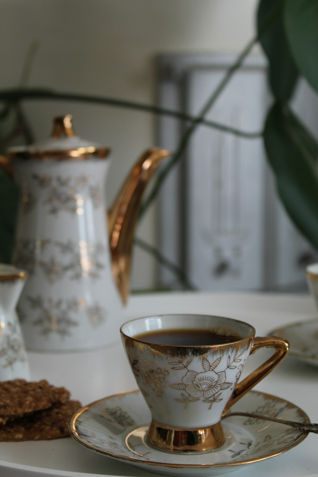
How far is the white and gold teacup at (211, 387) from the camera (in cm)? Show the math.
Edge pixels: (123, 347), (289, 347)
Actual span ≈ 10.2 cm
Span in pixels = 289 − 123 = 166 px
Focal length ≈ 1080 px
Distance = focal length × actual span ÷ span in pixels = 1080 × 10.2 ÷ 166 = 66.4 cm
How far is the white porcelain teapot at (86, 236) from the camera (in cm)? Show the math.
Edge pixels: (87, 141), (30, 350)
Actual span ≈ 18.0 cm
Span in pixels = √((87 − 30)² + (350 − 141)²) = 217 px
Distance = focal length × actual span ÷ span in pixels = 1080 × 18.0 ÷ 217 = 89.6 cm
